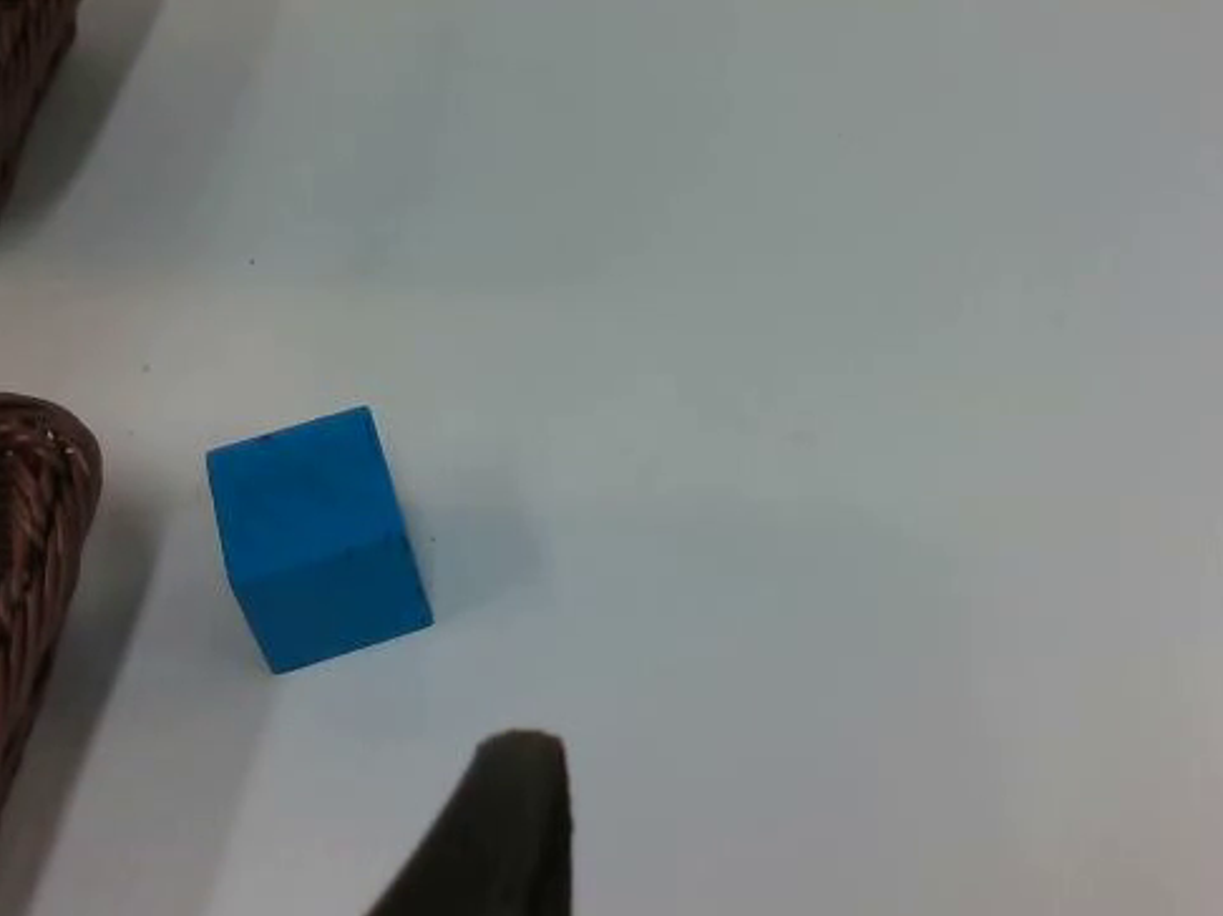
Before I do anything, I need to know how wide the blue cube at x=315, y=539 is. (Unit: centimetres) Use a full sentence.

From the image, the width of the blue cube at x=315, y=539 is estimated at 5.0cm.

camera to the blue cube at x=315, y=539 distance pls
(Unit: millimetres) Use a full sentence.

The blue cube at x=315, y=539 lies at roughly 417mm from the camera.

